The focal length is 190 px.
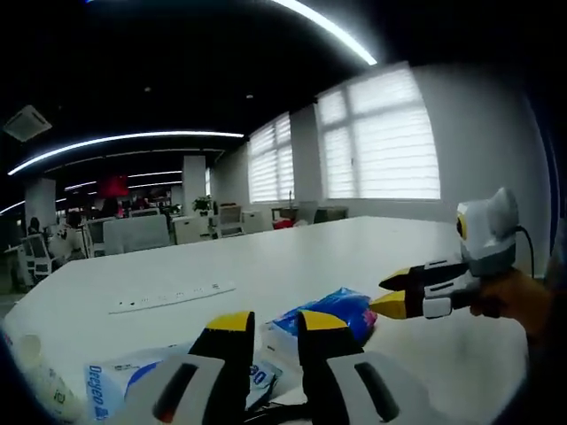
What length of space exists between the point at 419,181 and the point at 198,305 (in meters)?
2.145

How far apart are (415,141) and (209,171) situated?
5504 millimetres

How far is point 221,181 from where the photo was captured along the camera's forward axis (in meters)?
5.481

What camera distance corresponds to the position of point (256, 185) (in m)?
4.188

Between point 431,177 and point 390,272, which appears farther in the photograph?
point 431,177

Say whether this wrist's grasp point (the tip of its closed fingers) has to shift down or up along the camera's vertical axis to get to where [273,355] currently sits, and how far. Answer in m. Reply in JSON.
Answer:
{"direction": "down", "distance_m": 0.094}

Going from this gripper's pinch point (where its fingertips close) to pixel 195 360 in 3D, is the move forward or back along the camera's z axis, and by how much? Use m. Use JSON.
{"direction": "back", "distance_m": 0.068}

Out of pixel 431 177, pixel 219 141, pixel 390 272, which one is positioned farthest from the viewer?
pixel 219 141

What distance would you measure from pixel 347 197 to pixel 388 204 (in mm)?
609

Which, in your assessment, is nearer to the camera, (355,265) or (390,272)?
(390,272)

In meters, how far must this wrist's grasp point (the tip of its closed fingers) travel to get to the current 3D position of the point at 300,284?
0.299

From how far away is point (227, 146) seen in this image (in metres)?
4.722

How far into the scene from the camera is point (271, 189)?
3.749 meters

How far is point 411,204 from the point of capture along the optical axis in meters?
1.649

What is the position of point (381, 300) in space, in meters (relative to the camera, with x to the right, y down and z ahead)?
(0.112, 0.085, 0.175)

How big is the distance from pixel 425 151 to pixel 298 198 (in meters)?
2.129

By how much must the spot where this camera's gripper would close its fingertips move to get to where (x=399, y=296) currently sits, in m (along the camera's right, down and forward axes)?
(0.129, 0.026, 0.037)

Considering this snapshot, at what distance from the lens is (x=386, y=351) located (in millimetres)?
168

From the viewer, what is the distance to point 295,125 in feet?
9.691

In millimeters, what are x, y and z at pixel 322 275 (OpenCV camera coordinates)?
(104, 127, 446)

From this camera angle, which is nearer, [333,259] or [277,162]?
[333,259]

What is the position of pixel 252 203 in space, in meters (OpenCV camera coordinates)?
(-0.685, -0.510, 4.370)

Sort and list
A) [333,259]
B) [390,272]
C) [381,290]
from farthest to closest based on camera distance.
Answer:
[333,259]
[390,272]
[381,290]

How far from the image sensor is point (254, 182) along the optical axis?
4.236 metres

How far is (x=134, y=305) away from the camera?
0.276 meters

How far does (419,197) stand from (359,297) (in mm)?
1964

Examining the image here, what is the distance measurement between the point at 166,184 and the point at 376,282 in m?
5.614
